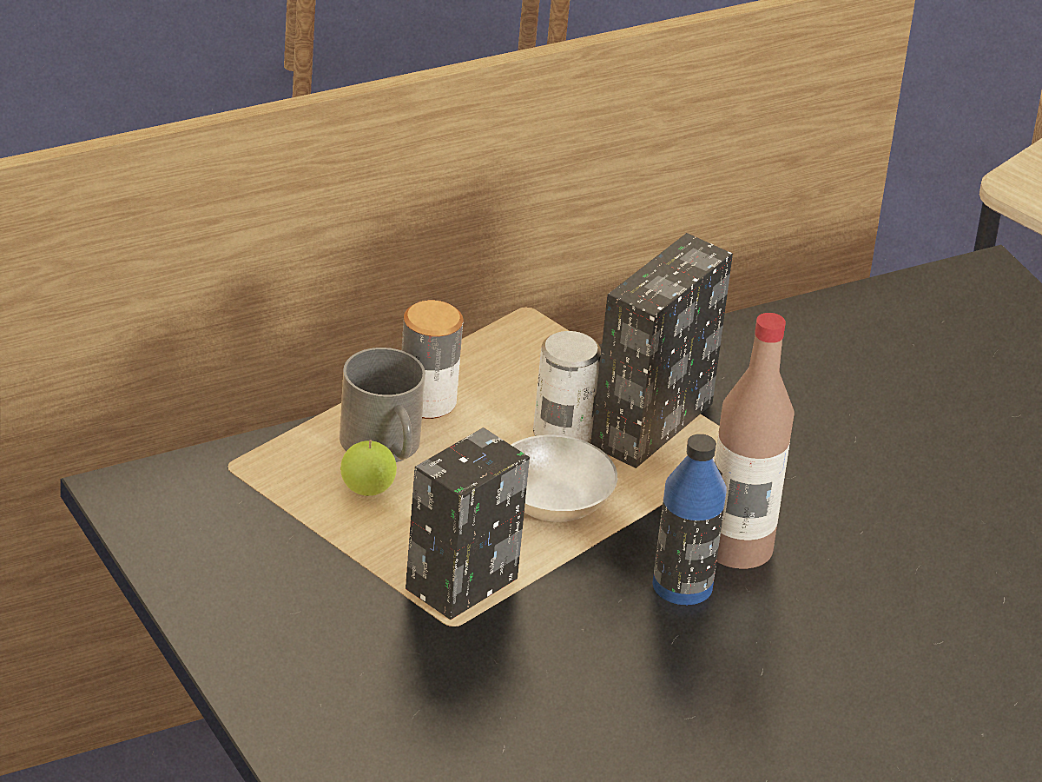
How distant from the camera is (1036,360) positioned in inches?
168.03

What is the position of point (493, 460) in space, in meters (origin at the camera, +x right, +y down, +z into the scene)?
(-0.028, 0.072, 3.761)

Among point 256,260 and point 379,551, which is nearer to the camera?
point 379,551

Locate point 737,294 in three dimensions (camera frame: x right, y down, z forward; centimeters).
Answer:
(27.9, -12.3, 468.3)

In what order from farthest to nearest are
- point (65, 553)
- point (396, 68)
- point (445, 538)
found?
point (396, 68)
point (65, 553)
point (445, 538)

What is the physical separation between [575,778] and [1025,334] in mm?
977

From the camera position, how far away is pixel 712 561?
3841 mm

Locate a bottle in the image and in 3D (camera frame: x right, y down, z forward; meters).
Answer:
(755,451), at (0.246, 0.063, 3.821)

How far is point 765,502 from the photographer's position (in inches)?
152.25

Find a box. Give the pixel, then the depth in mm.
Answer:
[466, 522], 3741 mm

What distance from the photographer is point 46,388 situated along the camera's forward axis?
13.858 ft

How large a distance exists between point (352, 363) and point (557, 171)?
51.4 centimetres

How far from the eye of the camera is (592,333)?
4597mm

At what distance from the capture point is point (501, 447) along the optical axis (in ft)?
12.405

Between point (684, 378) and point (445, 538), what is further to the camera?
point (684, 378)

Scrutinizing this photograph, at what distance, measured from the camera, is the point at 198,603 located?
12.471 feet

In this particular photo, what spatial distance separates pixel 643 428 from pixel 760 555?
0.680 ft

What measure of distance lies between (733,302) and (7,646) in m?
1.026

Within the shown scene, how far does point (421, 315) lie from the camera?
4.032 m
